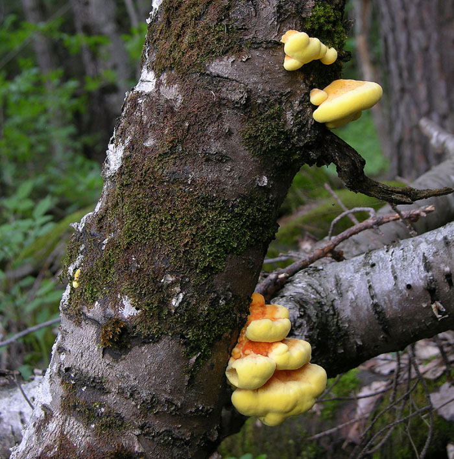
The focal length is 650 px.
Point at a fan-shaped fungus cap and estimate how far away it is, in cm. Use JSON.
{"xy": [282, 395], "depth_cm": 76.0}
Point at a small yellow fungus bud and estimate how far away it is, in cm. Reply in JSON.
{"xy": [305, 50], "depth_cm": 73.9}
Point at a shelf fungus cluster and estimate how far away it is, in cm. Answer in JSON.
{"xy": [272, 367], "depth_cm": 75.0}
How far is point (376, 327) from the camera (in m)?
0.902
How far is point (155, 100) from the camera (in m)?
0.777
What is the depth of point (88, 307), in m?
0.783
